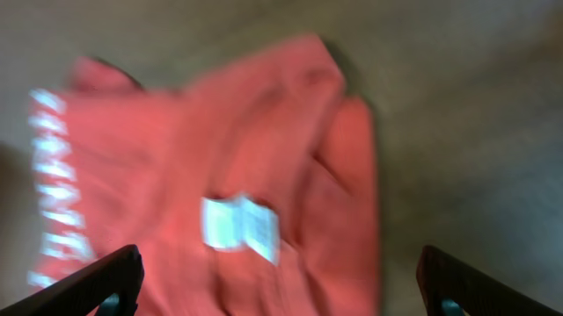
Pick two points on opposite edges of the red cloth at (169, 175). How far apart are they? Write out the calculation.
Real size ≈ 24.5 cm
Opposite edges: (37, 175), (375, 175)
Size in pixels = 375 − 37 = 338 px
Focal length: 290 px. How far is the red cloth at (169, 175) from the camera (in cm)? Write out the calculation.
Distance = focal length × real size ÷ size in pixels = 290 × 24.5 ÷ 338 = 21.0 cm
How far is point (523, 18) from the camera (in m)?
0.18
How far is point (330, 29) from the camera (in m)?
0.19
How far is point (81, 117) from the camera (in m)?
0.21
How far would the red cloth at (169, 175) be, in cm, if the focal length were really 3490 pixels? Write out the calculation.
Distance = focal length × real size ÷ size in pixels = 3490 × 24.5 ÷ 338 = 253.0 cm
